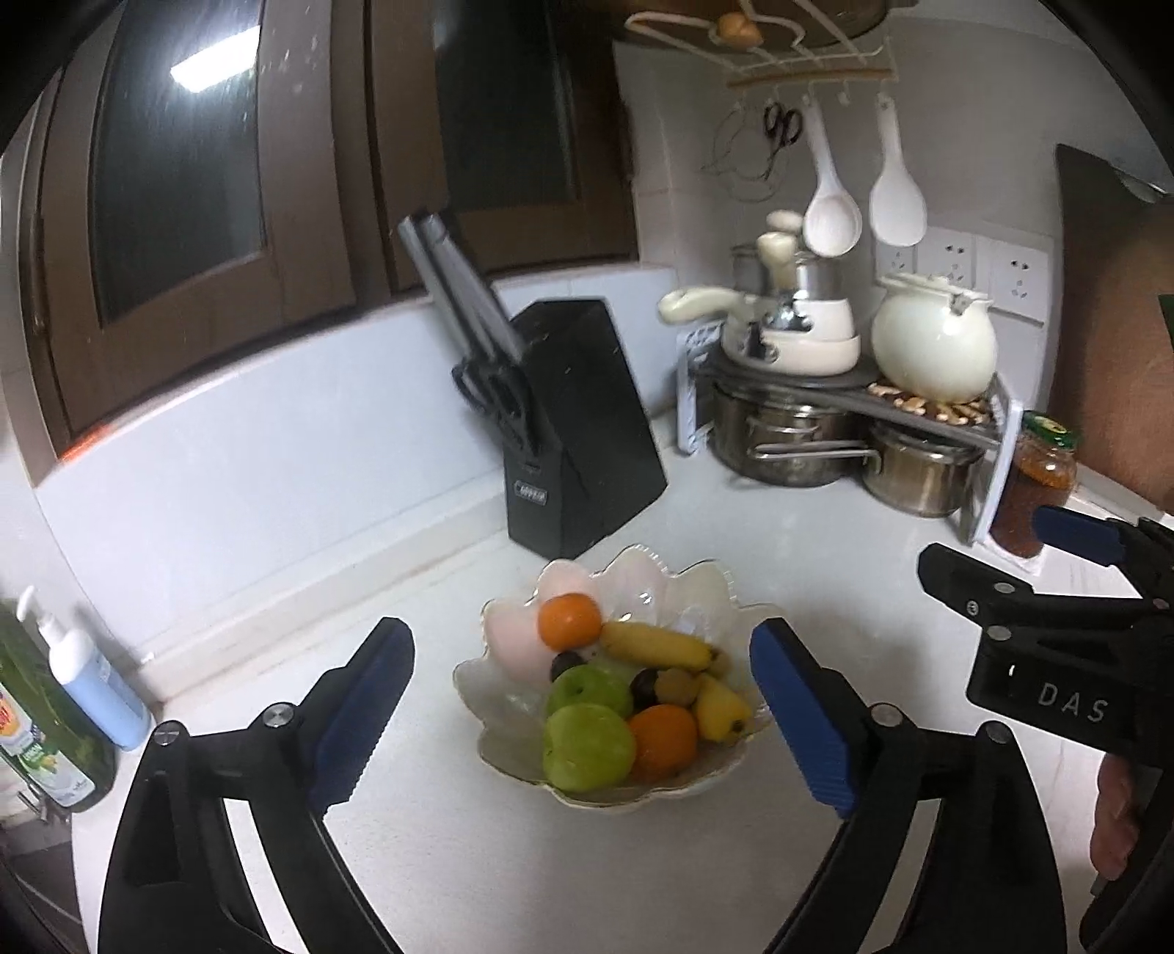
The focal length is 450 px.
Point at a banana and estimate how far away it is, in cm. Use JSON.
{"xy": [642, 643], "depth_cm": 28.4}
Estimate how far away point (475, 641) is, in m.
0.35
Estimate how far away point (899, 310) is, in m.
0.35
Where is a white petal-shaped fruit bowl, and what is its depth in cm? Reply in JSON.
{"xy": [503, 687], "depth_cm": 26.5}
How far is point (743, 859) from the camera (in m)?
0.18
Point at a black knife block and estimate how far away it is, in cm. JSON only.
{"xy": [596, 472], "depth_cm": 41.2}
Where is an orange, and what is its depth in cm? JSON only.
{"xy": [569, 621], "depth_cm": 29.3}
